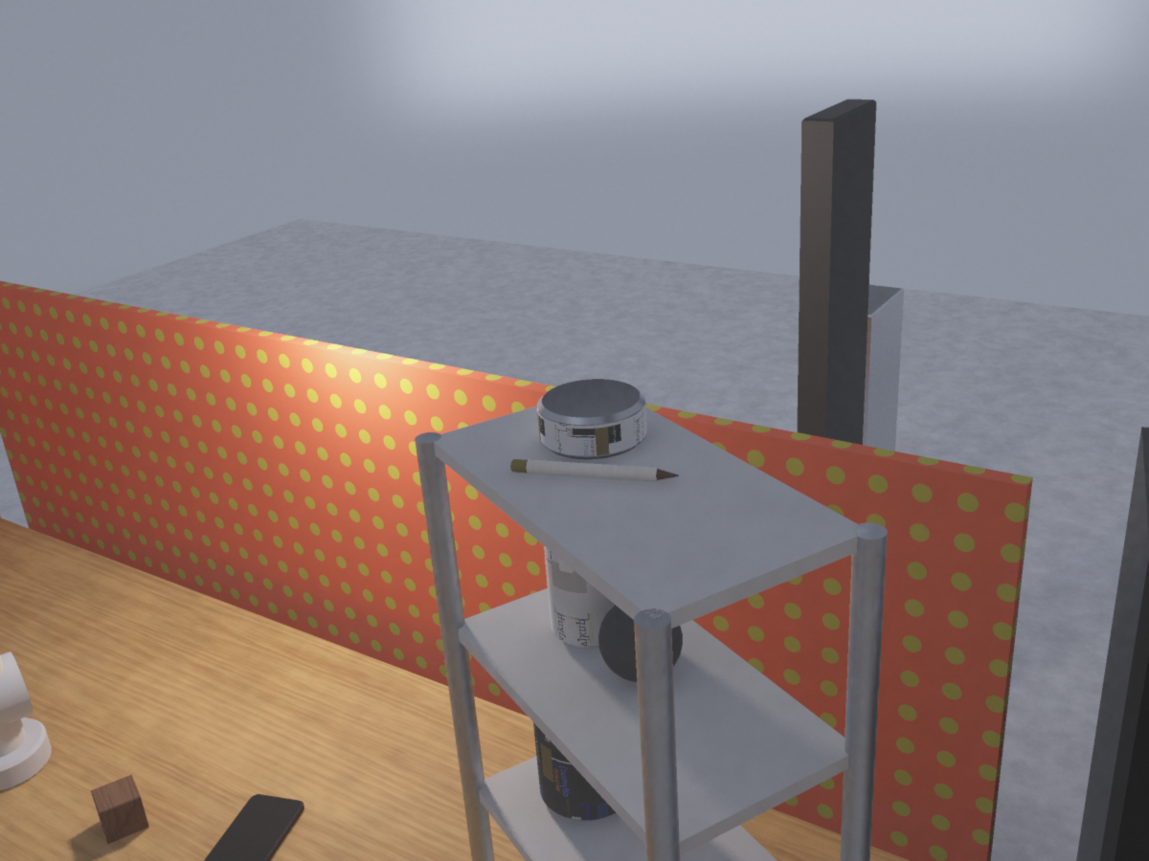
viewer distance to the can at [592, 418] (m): 0.9
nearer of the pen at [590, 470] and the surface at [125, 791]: pen at [590, 470]
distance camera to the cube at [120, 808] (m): 1.3
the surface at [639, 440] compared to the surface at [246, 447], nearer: surface at [639, 440]
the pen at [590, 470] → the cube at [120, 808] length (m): 0.8
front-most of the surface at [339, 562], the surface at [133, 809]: surface at [133, 809]
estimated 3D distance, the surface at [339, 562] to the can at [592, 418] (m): 0.9
